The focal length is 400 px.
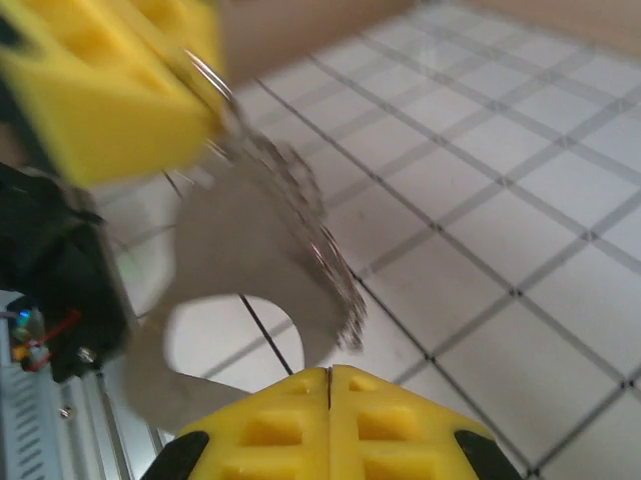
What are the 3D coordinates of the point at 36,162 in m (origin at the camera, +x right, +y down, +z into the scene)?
(-0.078, -0.023, 0.108)

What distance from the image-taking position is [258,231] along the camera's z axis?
116 mm

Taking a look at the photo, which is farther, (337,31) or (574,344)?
(337,31)

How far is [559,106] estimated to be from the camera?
0.499 m

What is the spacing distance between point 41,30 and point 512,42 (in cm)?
69.7

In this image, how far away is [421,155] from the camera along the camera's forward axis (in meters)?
0.478

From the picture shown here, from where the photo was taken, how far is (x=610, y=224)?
37.9 cm

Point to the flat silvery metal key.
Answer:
(250, 250)

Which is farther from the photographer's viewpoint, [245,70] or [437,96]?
[245,70]

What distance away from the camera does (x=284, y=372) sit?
0.333 m

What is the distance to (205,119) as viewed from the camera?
86 mm

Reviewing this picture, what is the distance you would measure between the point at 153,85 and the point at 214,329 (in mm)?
313

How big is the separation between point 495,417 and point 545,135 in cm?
34.4

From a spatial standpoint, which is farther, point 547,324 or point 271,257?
point 547,324

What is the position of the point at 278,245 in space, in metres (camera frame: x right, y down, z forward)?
(-0.013, 0.000, 0.122)

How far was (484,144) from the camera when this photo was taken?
475 millimetres

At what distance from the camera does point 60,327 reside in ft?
1.246

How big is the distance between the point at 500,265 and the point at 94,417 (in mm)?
383
